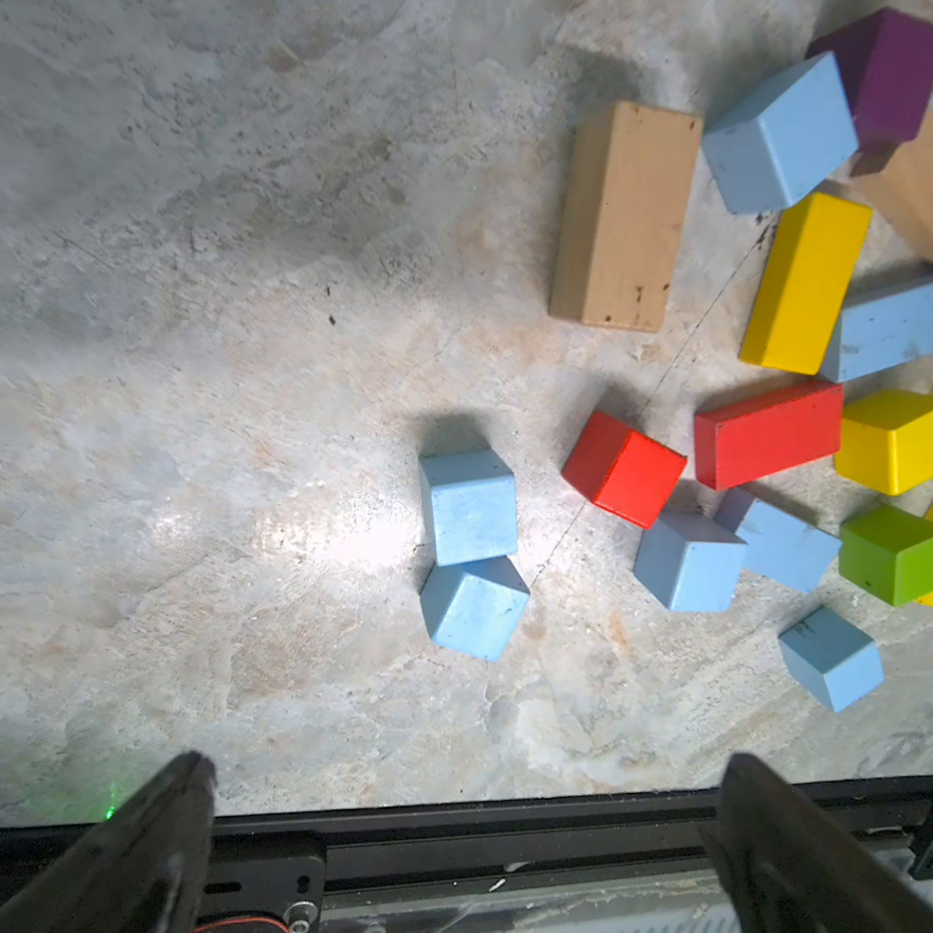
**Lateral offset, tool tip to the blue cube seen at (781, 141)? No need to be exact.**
10 centimeters to the right

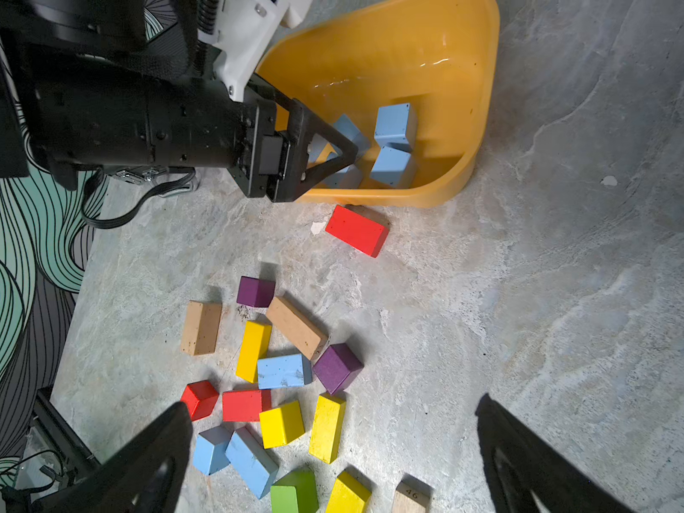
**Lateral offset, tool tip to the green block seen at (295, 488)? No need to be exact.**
3 centimeters to the left

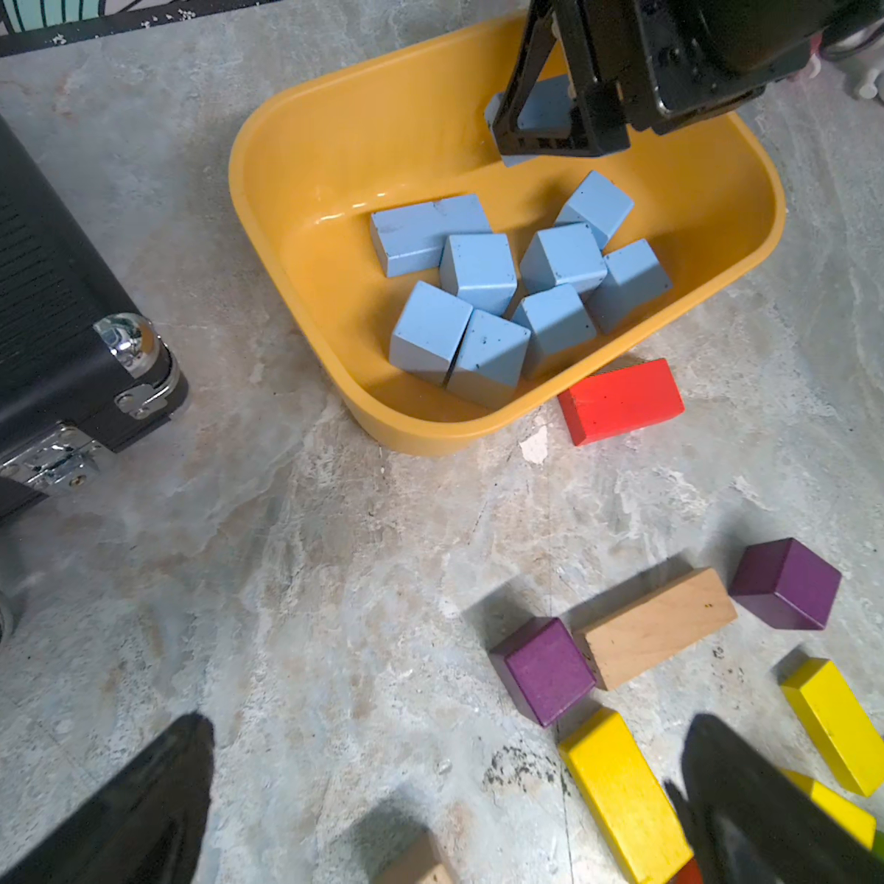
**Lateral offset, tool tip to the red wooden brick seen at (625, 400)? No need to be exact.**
9 centimeters to the right

